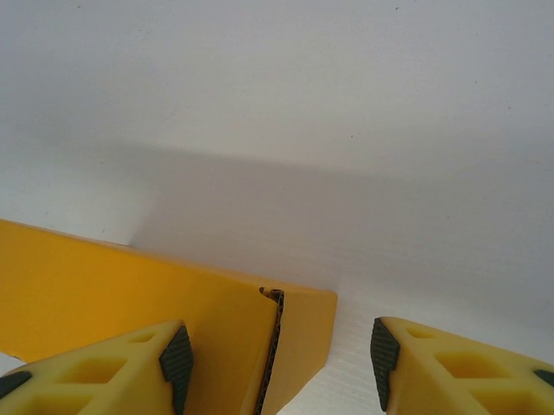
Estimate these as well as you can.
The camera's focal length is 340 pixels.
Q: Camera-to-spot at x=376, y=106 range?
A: Roughly 8.3 inches.
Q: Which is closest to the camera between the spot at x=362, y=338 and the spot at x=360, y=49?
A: The spot at x=362, y=338.
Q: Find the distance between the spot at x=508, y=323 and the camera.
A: Roughly 6.4 inches.
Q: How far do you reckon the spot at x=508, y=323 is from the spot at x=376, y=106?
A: Roughly 5.4 inches.
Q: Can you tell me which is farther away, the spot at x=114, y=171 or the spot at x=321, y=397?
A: The spot at x=114, y=171.
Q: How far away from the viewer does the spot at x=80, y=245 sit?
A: Roughly 5.1 inches.
